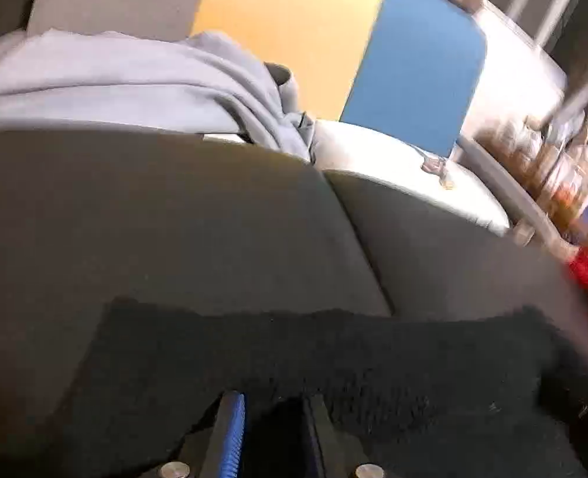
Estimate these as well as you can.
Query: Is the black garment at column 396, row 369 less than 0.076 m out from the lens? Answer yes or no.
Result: no
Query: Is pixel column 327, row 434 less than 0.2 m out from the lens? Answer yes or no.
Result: yes
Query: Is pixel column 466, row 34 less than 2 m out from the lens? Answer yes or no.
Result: yes
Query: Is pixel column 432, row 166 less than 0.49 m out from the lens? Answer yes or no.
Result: no
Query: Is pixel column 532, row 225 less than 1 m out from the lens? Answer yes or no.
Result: yes
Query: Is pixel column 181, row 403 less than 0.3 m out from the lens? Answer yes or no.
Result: yes
